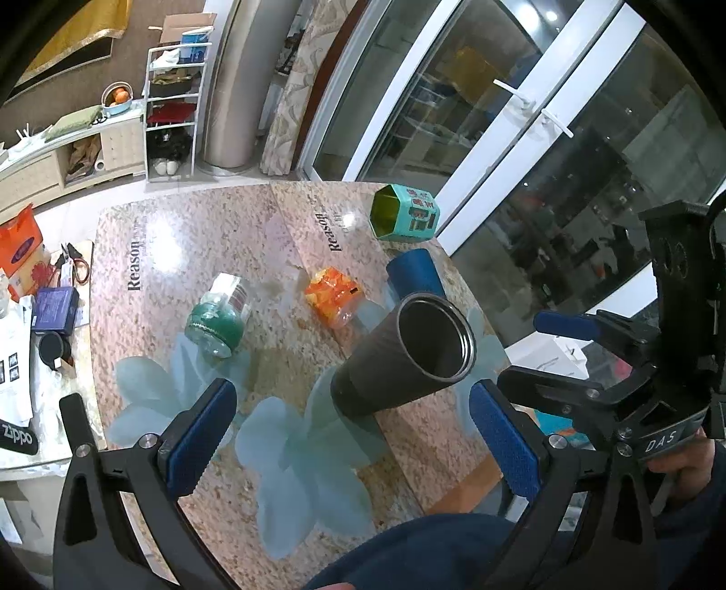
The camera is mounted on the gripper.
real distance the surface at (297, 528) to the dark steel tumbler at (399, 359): 9.0 inches
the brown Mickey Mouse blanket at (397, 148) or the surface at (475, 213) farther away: no brown Mickey Mouse blanket in view
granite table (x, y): (191, 245)
